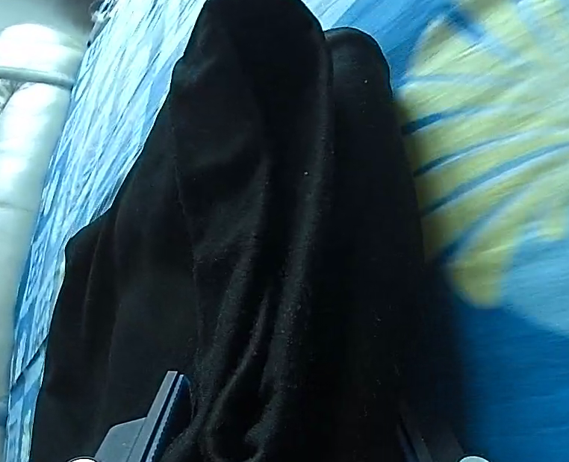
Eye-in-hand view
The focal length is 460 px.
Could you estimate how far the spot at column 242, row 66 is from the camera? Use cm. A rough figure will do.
Roughly 14 cm.
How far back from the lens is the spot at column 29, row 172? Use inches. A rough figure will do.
Roughly 54 in.
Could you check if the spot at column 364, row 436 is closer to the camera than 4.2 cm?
No.
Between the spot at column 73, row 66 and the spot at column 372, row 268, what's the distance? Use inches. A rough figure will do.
Roughly 77 in.
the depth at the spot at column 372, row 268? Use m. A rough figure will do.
Roughly 0.11 m.
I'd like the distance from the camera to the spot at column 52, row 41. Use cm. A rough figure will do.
Roughly 171 cm.
